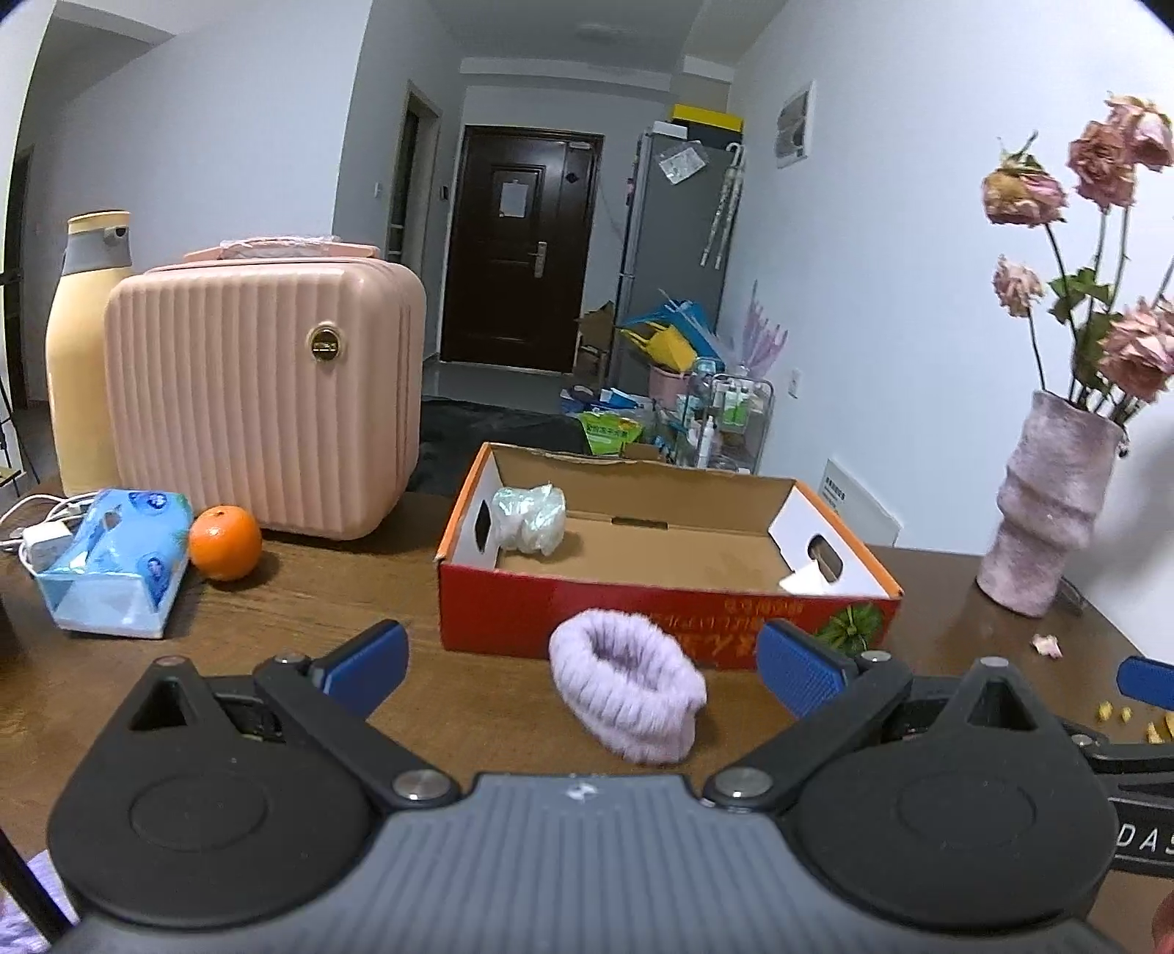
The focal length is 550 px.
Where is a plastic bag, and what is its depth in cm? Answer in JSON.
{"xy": [527, 518], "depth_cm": 45.2}
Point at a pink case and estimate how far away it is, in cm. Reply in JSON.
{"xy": [266, 382], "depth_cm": 37.1}
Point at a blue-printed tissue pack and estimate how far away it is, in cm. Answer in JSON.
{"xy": [116, 581], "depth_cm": 26.3}
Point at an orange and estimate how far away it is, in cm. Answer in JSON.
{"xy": [226, 534], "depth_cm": 35.2}
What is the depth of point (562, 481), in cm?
54.5
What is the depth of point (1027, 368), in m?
0.702
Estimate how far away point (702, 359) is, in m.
2.246
